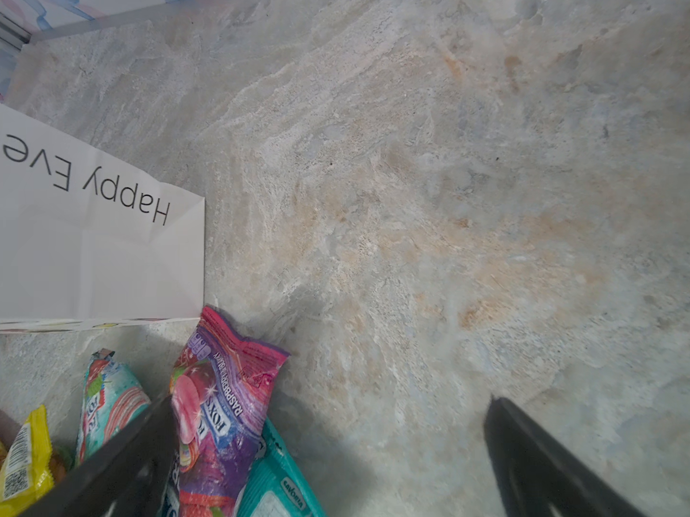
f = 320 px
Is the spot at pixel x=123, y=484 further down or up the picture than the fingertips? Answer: The spot at pixel x=123, y=484 is further down in the picture.
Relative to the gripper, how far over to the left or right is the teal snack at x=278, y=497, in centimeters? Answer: Estimate: 3.9 cm to the left.
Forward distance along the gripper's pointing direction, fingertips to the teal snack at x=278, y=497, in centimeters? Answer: 5.5 cm ahead.
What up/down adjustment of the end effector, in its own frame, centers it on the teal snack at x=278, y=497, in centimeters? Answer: Move 15.3 cm down.
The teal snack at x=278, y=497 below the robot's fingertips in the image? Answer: Yes.
